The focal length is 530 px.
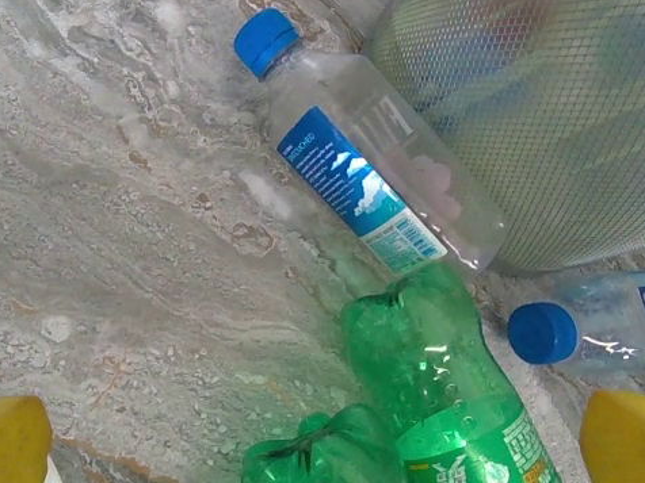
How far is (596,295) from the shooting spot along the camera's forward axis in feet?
0.963

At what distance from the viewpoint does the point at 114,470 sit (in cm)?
19.4

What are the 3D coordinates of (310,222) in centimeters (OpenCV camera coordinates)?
(-0.6, -1.0, 27.5)

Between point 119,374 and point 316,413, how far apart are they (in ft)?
0.265

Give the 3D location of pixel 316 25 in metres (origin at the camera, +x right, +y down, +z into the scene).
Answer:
(-0.004, -0.135, 0.327)

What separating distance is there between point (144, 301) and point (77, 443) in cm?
5.8

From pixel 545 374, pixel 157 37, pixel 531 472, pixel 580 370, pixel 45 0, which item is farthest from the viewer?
pixel 545 374

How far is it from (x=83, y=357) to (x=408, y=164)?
0.531 feet

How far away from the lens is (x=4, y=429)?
0.081 m

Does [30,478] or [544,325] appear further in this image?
[544,325]

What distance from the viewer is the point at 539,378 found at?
12.54 inches

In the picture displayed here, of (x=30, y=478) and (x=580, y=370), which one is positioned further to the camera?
(x=580, y=370)

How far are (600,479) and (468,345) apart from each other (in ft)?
0.438

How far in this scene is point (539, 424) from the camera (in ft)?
1.004

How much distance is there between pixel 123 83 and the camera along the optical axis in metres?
0.248

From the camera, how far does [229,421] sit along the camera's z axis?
221 millimetres

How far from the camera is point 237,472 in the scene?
0.216 m

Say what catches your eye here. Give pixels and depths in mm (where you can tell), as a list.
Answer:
- bin (569, 76): 212 mm
- clear blue-capped bottle (373, 157)
